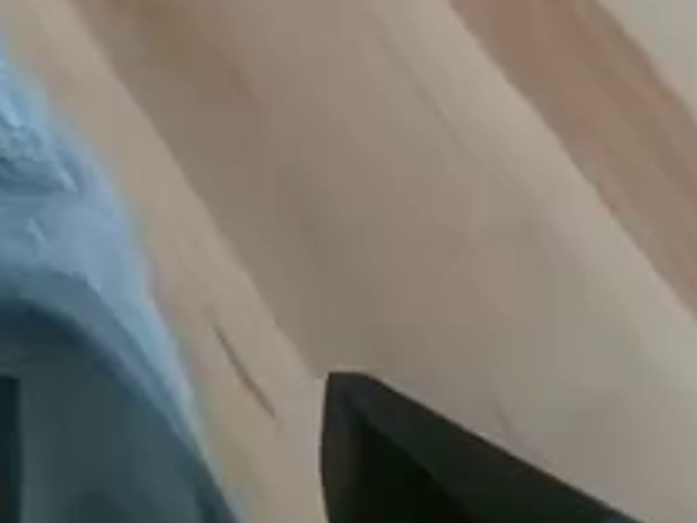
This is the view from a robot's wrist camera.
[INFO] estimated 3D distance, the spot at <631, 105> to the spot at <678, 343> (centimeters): 3.2
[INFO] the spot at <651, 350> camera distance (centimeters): 14.7
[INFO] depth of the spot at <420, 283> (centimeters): 14.4
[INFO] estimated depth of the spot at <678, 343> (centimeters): 14.8
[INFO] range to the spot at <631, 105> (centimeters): 15.6
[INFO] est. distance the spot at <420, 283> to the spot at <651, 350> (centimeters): 2.9
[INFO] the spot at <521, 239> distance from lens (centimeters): 14.8
